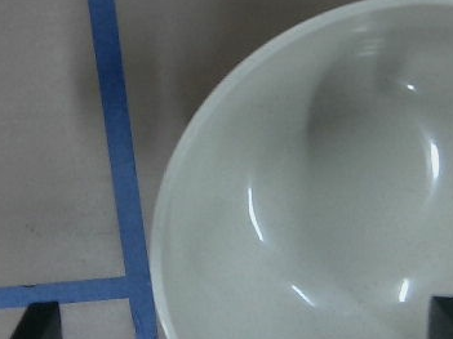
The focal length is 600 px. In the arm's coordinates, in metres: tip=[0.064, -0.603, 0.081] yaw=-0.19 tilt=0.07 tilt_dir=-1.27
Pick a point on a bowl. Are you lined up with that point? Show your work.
Bowl: at (402, 154)
Spot straight below the gripper: (220, 206)
Error right in the picture ≈ 0.072 m
Error up in the picture ≈ 0.020 m
Picture right, in the arm's axes = (cos(yaw), sin(yaw)) = (cos(-0.19), sin(-0.19)) = (0.982, -0.189)
Picture up, in the arm's axes = (-sin(yaw), cos(yaw)) = (0.189, 0.982)
Move = error right × picture right + error up × picture up = 0.072 × (0.982, -0.189) + 0.020 × (0.189, 0.982) = (0.074, 0.006) m
Goal = tip + move = (0.064, -0.603) + (0.074, 0.006) = (0.138, -0.597) m
Length of the move = √(0.074² + 0.006²) = 0.074 m
Lined up (within 0.02 m)? 0.074 ≥ 0.02, so no
